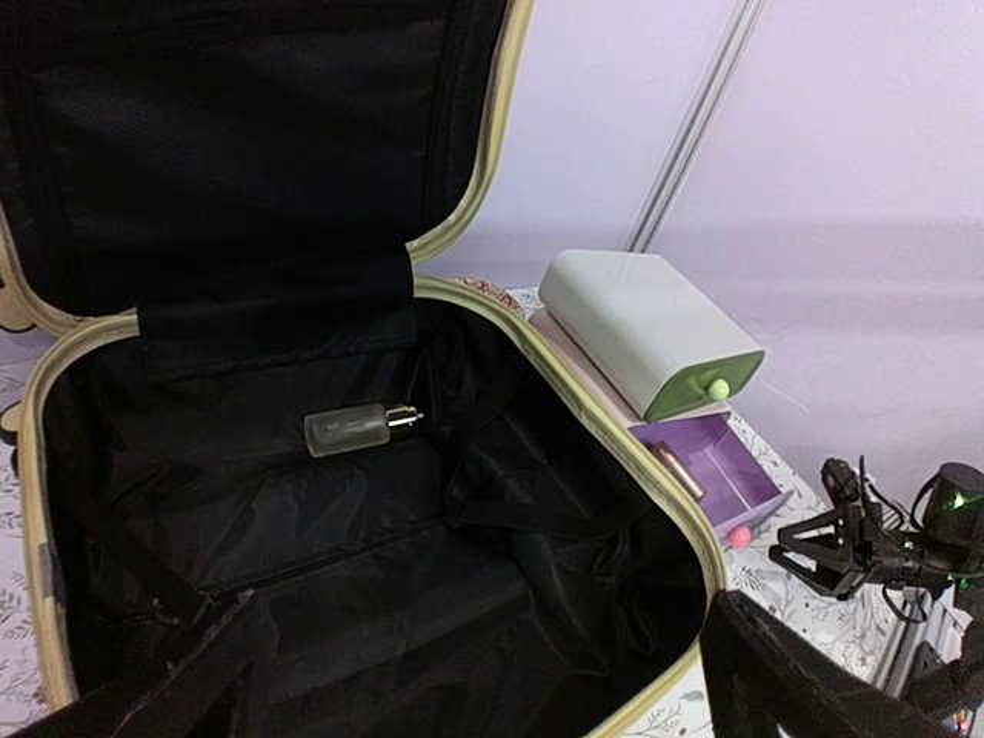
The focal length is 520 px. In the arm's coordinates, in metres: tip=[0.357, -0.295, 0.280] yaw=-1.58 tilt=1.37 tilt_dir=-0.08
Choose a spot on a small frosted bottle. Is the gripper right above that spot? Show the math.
Small frosted bottle: at (357, 431)
Going straight down, the gripper lands: below the image
Gap right in the image ≈ -0.038 m
Gap up in the image ≈ 0.268 m
Image right, in the arm's axes = (cos(yaw), sin(yaw)) = (cos(-1.58), sin(-1.58)) = (-0.009, -1.000)
Image up, in the arm's axes = (-sin(yaw), cos(yaw)) = (1.000, -0.009)
Move = gap right × image right + gap up × image up = -0.038 × (-0.009, -1.000) + 0.268 × (1.000, -0.009) = (0.268, 0.036) m
New position = tip + move = (0.357, -0.295) + (0.268, 0.036) = (0.625, -0.259) m
Distance to move = √(0.268² + 0.036²) = 0.270 m
Lined up (within 0.02 m)? 0.270 ≥ 0.02, so no
